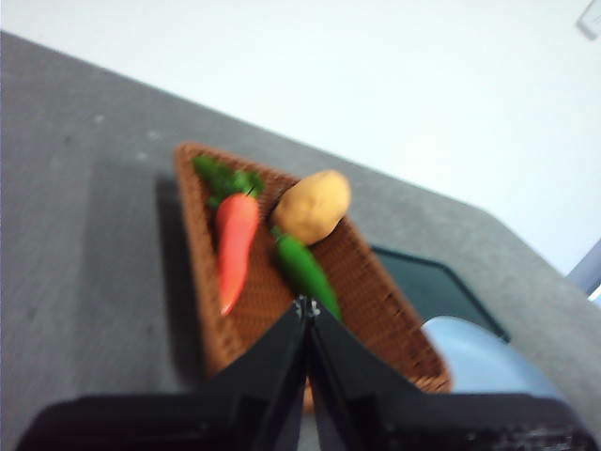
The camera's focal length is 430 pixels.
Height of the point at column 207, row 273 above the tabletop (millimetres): 62
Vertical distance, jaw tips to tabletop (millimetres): 154
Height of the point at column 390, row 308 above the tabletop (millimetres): 53
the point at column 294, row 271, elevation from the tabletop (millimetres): 32
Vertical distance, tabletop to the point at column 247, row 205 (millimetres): 52
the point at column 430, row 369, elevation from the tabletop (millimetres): 54
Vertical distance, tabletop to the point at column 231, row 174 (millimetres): 51
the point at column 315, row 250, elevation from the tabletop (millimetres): 21
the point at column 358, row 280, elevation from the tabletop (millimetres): 42
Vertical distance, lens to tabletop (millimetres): 230
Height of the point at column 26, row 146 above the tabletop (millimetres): 0
